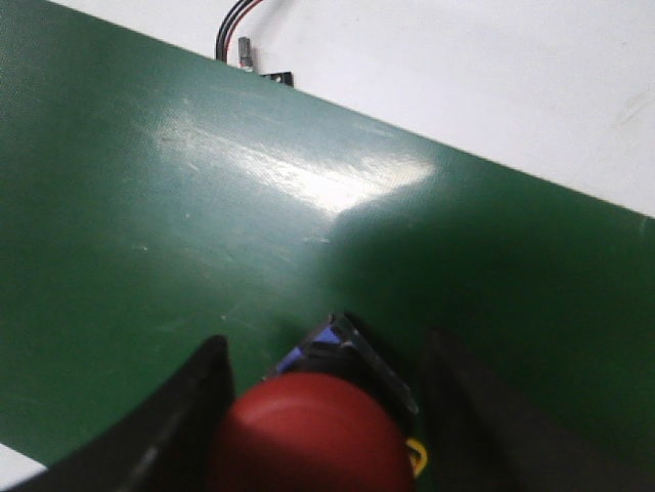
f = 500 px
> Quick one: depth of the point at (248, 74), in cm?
about 16.8cm
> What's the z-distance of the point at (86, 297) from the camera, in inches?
about 6.8in
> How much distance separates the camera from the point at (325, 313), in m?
about 0.163m
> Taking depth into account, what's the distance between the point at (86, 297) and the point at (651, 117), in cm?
about 24.0cm
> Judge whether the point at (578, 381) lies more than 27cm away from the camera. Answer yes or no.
no
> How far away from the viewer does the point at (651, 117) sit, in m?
about 0.222m
